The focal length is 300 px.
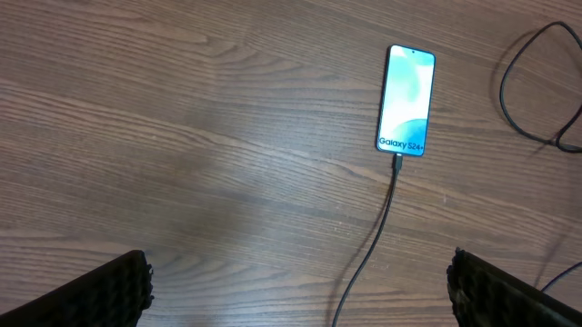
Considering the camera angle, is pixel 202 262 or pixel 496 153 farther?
pixel 496 153

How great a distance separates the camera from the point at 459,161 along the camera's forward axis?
0.456 m

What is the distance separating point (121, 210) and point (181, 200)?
72 mm

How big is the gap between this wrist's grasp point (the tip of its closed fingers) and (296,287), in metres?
0.338

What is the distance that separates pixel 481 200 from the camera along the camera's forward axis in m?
0.462

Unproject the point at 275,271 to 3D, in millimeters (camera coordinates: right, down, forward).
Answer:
(-21, 145, 399)

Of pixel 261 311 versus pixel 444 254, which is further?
pixel 444 254

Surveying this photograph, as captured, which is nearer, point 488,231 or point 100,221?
point 100,221

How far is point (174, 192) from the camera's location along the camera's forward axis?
0.376 m

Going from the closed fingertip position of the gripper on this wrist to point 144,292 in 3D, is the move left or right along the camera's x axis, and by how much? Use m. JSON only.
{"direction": "left", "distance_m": 0.045}

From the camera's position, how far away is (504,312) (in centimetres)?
7.1

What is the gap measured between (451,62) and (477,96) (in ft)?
0.230

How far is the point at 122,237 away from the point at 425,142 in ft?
1.414

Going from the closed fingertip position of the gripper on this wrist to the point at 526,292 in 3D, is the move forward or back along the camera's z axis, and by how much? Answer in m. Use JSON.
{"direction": "back", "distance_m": 0.025}

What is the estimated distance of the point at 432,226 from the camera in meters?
0.445

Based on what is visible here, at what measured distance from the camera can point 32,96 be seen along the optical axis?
13.70 inches

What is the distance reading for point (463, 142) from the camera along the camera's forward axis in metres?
0.457

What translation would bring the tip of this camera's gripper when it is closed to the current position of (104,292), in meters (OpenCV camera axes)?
(-0.045, -0.002, -0.023)

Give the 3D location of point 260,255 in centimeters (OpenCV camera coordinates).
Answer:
(-4.2, 12.3, 39.6)

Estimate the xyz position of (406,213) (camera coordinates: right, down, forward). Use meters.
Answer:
(0.171, 0.074, 0.437)

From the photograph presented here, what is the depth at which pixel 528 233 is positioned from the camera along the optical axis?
478mm

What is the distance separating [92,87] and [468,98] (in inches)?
20.99

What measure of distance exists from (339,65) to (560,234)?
46.7 centimetres

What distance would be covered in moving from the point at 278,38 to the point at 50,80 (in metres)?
0.287

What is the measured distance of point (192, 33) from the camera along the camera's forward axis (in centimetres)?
38.3
